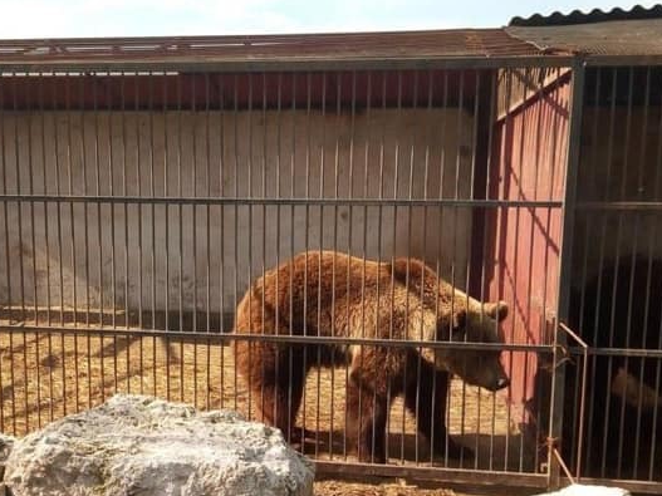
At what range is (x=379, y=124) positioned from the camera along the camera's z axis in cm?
1099

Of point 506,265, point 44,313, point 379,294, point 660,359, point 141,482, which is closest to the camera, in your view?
point 141,482

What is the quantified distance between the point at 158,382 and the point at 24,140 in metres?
4.92

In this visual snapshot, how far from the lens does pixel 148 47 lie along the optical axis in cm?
934

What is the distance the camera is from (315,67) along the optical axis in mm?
5049

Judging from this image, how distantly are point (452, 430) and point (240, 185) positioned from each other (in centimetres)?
567

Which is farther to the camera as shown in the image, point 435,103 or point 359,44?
point 435,103

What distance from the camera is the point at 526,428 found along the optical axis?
264 inches

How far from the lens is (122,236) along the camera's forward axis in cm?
1187

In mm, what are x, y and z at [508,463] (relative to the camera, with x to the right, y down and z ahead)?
(1290, 1582, 6320)

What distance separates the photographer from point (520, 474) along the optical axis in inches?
207

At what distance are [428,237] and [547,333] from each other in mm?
5288

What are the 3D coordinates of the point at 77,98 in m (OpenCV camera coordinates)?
(-3.15, -1.86, 10.62)

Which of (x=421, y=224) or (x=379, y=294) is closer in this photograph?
(x=379, y=294)

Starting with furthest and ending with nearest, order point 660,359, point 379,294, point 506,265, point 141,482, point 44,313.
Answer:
point 44,313
point 506,265
point 379,294
point 660,359
point 141,482

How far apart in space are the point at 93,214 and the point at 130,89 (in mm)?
2210

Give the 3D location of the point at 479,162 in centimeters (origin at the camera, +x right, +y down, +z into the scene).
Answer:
(163, -93, 991)

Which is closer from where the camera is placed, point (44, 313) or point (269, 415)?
point (269, 415)

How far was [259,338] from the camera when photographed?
221 inches

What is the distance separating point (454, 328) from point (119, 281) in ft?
22.3

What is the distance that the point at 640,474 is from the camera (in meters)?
5.80

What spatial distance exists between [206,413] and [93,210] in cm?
783

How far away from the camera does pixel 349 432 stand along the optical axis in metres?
6.04
